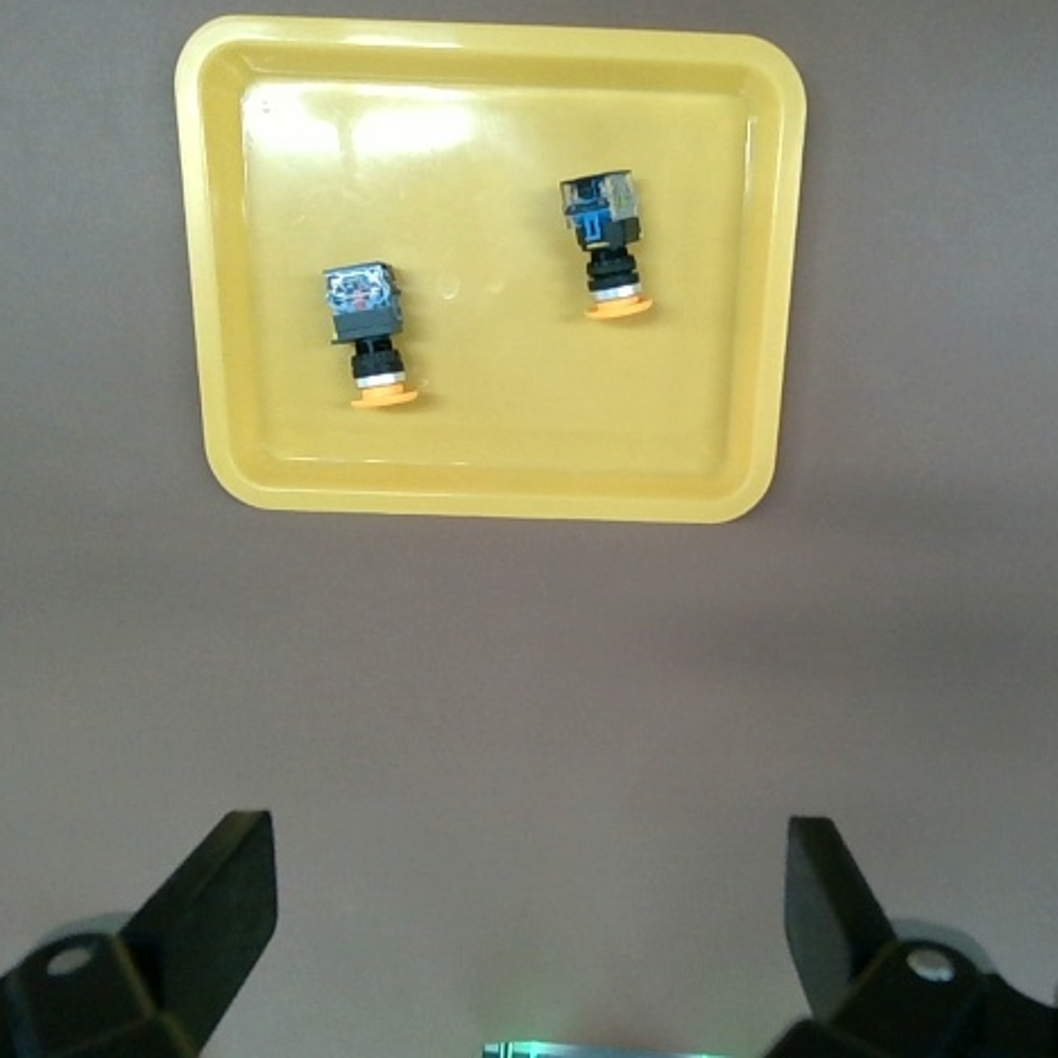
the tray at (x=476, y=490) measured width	33.5 centimeters
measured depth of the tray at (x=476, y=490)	52.4 centimeters
